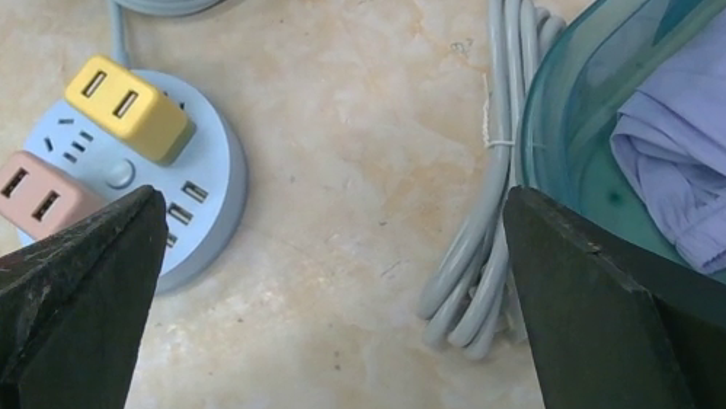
If a pointer landed on the pink USB plug at (31, 194) when it was meant for the white power strip, which direction would correct it, left or right?
=> right
If the image is covered over from the bottom upward, is the white power strip hidden before the yellow plug at (117, 99)?
=> yes
Viewing this image upside down (turned, not mirrored), which side of the pink USB plug at (31, 194) is the white power strip on, left or right?
=> left
To drag a selection box from the center of the pink USB plug at (31, 194) to the center of the yellow plug at (117, 99) in top-origin pixel coordinates, would the y displacement be negative or positive?
=> negative
